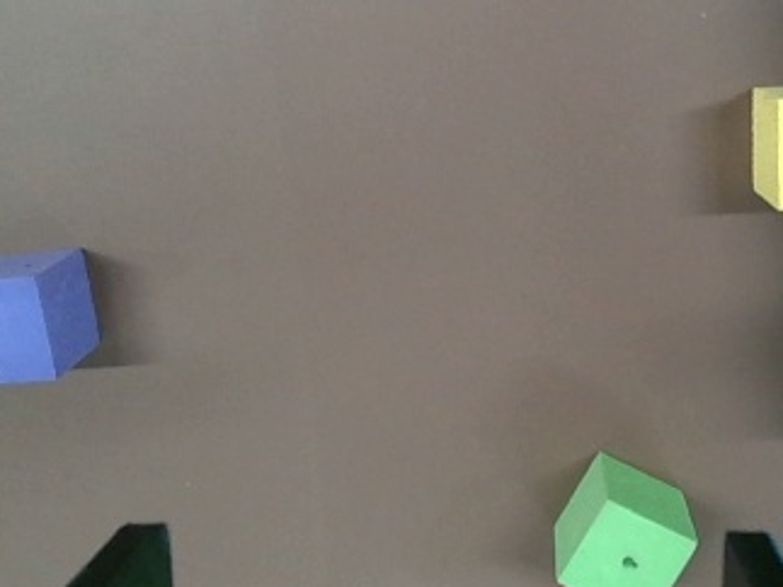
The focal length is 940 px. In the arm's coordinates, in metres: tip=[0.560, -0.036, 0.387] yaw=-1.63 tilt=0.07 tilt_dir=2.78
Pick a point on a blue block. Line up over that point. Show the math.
Blue block: at (13, 316)
Going straight down, the gripper lands at: (506, 186)
Error right in the image ≈ -0.270 m
Error up in the image ≈ -0.059 m
Image right, in the arm's axes = (cos(yaw), sin(yaw)) = (cos(-1.63), sin(-1.63)) = (-0.059, -0.998)
Image up, in the arm's axes = (-sin(yaw), cos(yaw)) = (0.998, -0.059)
Move = error right × image right + error up × image up = -0.270 × (-0.059, -0.998) + (-0.059) × (0.998, -0.059) = (-0.043, 0.273) m
New position = tip + move = (0.560, -0.036) + (-0.043, 0.273) = (0.517, 0.237) m
Length of the move = √((-0.043)² + 0.273²) = 0.276 m
Lined up before moving (within 0.02 m)? 0.276 ≥ 0.02, so no
